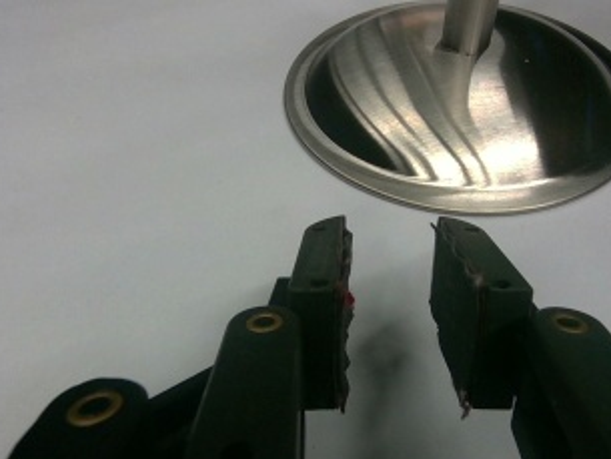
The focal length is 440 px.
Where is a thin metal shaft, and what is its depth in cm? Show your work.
Pixel: (469, 35)
Endpoints: (445, 21), (491, 29)
Span in the image = √((491 − 445)² + (29 − 21)²) = 47 px
Real span ≈ 1.6 cm
Distance from the camera = focal length × real span / span in the image = 440 × 1.6 / 47 = 15.0 cm
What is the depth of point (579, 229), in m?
0.139
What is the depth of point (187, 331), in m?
0.122
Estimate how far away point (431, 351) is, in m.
0.117
